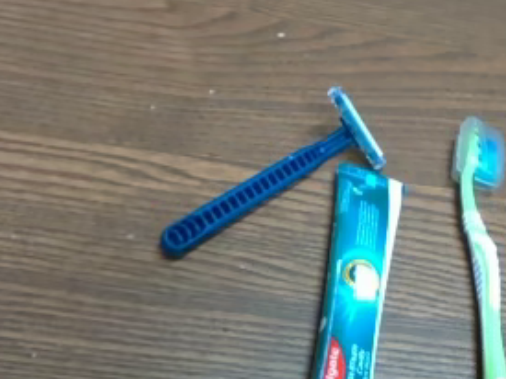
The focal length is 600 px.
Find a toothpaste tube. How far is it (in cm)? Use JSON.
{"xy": [367, 190], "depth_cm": 26.6}
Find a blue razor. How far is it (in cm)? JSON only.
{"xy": [227, 208], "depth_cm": 25.3}
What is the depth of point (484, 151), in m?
0.306
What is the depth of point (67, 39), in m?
0.313
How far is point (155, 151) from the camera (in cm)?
27.5
